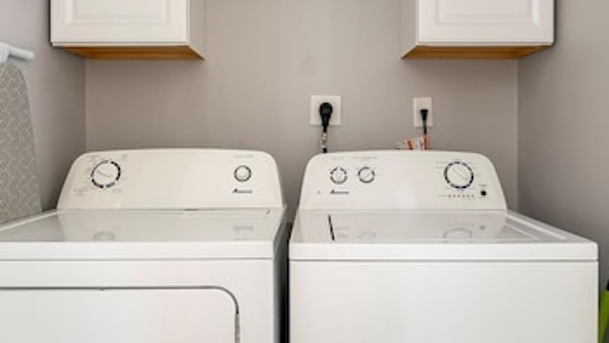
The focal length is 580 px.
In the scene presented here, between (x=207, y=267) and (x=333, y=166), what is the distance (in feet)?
2.51

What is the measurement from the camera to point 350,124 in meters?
2.16

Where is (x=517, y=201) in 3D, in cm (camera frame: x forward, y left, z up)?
(218, -81, -11)

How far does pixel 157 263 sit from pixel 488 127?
1.45m

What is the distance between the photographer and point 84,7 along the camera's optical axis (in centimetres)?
176

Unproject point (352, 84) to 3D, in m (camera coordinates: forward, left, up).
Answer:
(2.15, -0.18, 0.33)

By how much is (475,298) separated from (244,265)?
1.55ft

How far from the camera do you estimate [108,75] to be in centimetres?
216

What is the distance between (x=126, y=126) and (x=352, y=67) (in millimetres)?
879

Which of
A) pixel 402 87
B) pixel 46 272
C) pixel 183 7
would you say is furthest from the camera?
pixel 402 87

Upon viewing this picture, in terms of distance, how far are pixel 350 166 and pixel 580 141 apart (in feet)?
2.21

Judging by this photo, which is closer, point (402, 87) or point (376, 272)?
point (376, 272)

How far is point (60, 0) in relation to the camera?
1.75 metres

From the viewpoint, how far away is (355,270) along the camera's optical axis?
118cm

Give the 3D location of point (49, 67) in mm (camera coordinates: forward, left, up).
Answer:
(1814, 806, 332)

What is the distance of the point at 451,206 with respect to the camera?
5.78 ft

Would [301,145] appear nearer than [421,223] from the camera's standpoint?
No

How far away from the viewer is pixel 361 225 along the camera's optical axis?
1447 millimetres

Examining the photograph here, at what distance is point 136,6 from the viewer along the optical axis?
1.75 metres

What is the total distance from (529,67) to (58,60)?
63.7 inches

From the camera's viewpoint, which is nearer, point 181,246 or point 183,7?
point 181,246

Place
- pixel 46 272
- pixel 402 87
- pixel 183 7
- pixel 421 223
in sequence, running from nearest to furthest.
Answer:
1. pixel 46 272
2. pixel 421 223
3. pixel 183 7
4. pixel 402 87

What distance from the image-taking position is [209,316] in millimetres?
1167
